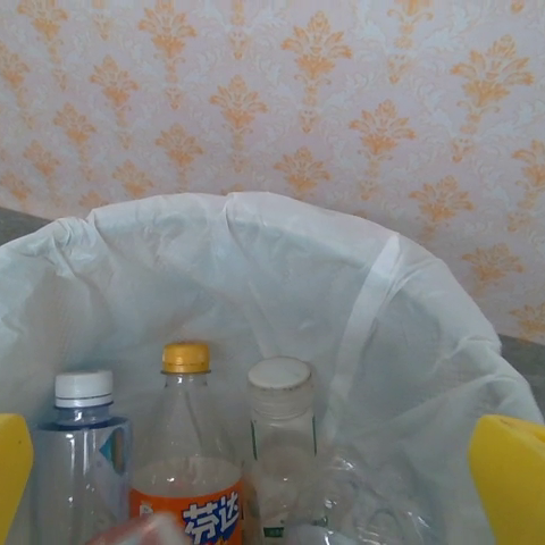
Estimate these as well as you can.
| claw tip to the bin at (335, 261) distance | 5.3 inches |
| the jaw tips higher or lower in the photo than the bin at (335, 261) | lower |
